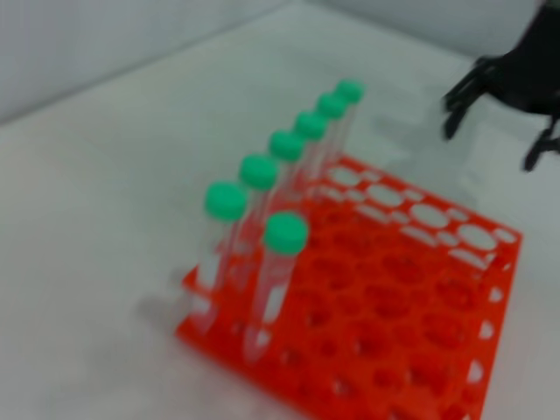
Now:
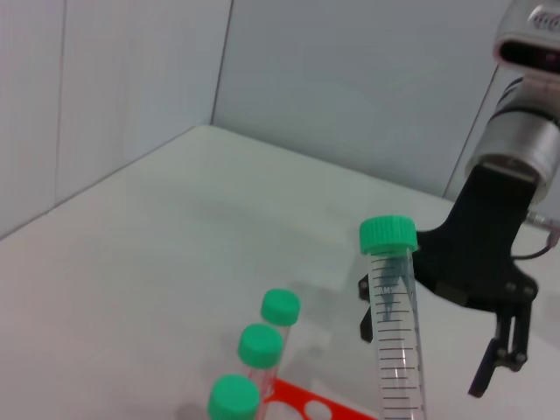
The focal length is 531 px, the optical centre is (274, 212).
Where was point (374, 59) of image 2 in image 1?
out of view
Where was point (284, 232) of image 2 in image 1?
[369, 84]
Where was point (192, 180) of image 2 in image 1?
[294, 38]
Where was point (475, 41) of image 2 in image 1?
out of view
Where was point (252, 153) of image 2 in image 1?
[349, 22]
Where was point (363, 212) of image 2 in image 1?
[445, 77]
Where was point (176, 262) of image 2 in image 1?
[276, 92]
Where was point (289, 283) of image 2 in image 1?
[367, 119]
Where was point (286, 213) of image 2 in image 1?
[373, 71]
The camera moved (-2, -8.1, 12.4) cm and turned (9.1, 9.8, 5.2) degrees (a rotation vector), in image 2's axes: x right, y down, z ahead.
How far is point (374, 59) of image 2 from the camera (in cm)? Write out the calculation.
Same point in image 1: out of view, so can't triangulate
Estimated depth ≈ 74.4 cm
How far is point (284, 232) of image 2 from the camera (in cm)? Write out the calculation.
Same point in image 1: (369, 84)
Lens distortion: small
Corrected for the turn = (369, 84) rotated by (-9.1, -9.8, -5.2) degrees = (268, 168)
Shift in y = 168 − 232 = -64 px
Pixels from centre = 168 − 212 = -44 px
Depth = (focal length × move down − pixels from centre × move ahead) ÷ shift = (531 × (-8.1) − (-44) × 12.4) ÷ (-64) = (-4301.1 − (-545.6)) ÷ (-64) = -3755.5 ÷ (-64) = 58.7 cm
